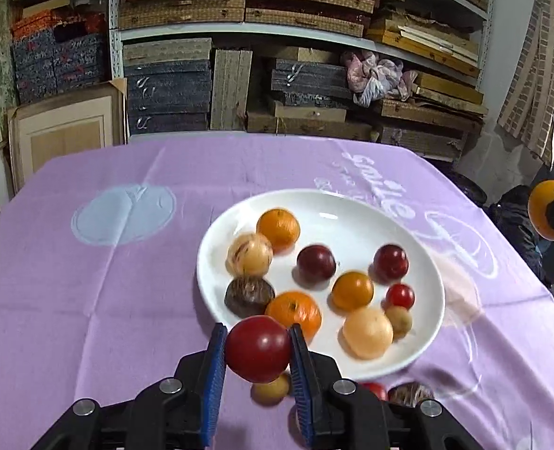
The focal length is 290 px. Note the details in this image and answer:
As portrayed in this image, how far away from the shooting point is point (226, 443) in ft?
0.533

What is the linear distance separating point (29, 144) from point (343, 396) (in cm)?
152.5

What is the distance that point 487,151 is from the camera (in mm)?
1376

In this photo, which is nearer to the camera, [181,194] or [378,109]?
[181,194]

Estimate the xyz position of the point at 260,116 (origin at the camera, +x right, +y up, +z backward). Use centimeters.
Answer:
(-7.2, 51.0, -128.8)

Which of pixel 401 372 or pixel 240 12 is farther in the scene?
pixel 240 12

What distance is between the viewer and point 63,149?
3.342 feet

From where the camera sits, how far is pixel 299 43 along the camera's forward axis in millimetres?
1197

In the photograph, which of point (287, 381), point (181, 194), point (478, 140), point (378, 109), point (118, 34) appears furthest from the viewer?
point (478, 140)

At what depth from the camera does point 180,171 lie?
48.1 centimetres

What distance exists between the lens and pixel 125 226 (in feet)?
1.138

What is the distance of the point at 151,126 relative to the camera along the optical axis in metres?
1.222

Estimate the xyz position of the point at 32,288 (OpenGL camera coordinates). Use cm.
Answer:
(-28.2, -6.5, -24.1)

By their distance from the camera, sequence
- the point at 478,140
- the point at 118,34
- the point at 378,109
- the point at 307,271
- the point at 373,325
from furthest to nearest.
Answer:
the point at 478,140
the point at 378,109
the point at 118,34
the point at 307,271
the point at 373,325

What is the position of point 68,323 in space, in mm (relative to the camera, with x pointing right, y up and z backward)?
(-205, -92, -219)

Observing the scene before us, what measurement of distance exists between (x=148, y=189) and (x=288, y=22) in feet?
3.440

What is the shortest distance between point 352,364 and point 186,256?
0.687 ft

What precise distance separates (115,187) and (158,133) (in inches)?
37.34

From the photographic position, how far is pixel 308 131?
1339mm

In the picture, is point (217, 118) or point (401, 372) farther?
point (217, 118)

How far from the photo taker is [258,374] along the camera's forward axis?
0.335 ft

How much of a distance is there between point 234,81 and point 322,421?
1351 millimetres

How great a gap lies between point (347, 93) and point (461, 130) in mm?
699
